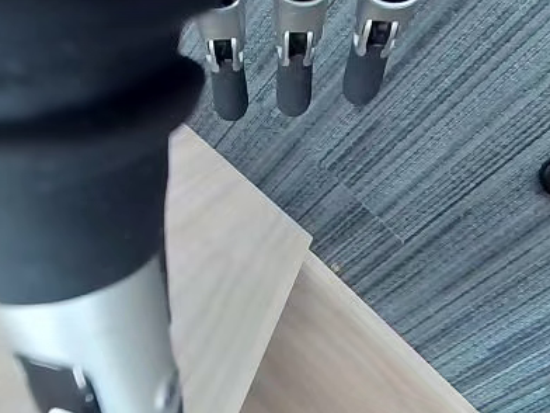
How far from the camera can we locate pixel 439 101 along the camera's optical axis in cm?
58.1

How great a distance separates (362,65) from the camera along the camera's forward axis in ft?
0.53

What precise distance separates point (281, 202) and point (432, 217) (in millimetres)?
224

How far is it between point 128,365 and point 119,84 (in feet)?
0.14

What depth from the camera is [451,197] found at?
2.033 feet

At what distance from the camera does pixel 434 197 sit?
625 millimetres

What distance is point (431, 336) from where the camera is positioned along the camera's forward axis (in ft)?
2.29

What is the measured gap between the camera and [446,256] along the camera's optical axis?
65.0 centimetres

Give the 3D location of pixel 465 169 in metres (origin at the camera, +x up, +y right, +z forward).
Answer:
(0.051, 0.258, 0.603)

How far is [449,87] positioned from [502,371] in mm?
447

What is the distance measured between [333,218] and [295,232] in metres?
0.08

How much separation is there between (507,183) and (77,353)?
63.6 centimetres

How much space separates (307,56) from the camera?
0.564 ft

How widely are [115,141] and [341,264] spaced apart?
0.66m

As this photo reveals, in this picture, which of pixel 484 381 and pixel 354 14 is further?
pixel 484 381

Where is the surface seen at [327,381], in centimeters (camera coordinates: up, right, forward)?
(-27.8, 8.2, 68.5)

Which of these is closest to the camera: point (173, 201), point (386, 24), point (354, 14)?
point (386, 24)

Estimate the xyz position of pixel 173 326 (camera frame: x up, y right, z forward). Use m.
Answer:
(-0.097, -0.083, 0.341)

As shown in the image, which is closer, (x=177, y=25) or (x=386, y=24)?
(x=177, y=25)

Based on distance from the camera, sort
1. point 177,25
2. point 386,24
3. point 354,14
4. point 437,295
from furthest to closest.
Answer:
point 437,295 > point 354,14 > point 386,24 > point 177,25

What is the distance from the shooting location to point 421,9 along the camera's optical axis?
549 millimetres

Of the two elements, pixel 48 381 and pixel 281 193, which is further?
pixel 281 193

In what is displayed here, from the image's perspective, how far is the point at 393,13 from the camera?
126mm
